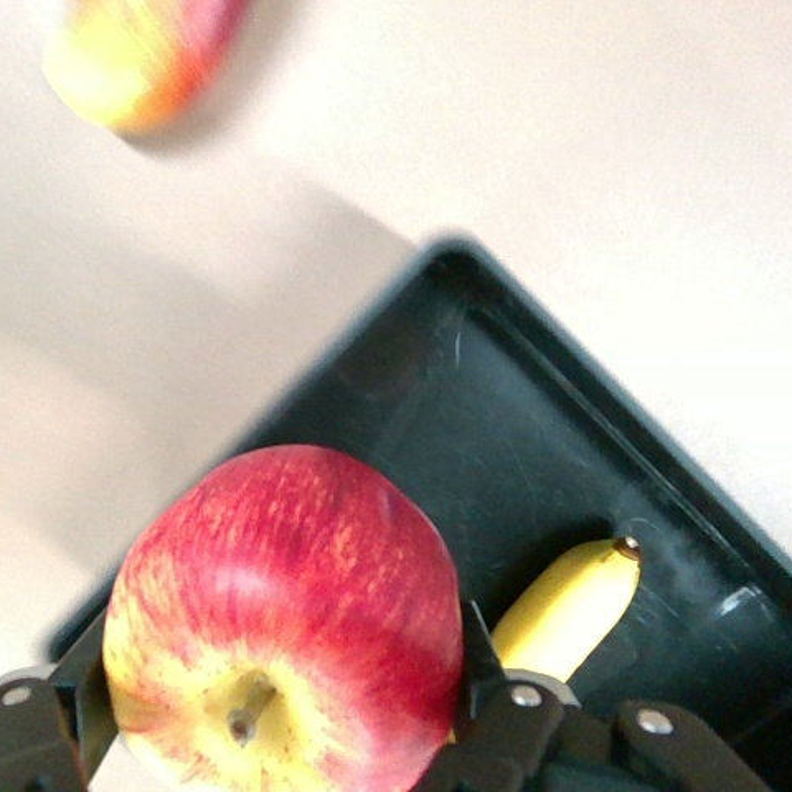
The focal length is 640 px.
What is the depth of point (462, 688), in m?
0.124
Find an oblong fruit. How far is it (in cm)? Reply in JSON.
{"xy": [137, 58], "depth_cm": 25.1}
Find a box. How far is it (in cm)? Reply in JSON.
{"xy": [459, 413], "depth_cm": 32.1}
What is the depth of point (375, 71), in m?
0.287
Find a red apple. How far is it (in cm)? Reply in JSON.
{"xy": [286, 612], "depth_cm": 11.0}
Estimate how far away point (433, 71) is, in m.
0.285
